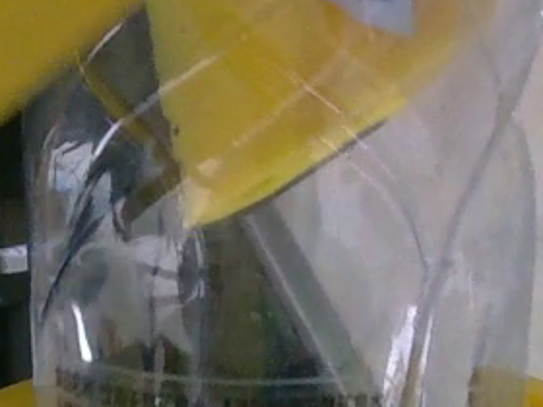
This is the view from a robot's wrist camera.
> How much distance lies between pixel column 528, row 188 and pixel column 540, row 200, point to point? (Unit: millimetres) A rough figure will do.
6 mm
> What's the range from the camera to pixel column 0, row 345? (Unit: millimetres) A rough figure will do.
335 mm
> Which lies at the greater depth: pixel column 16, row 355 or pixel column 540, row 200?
pixel column 16, row 355
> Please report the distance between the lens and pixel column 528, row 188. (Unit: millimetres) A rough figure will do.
272 mm
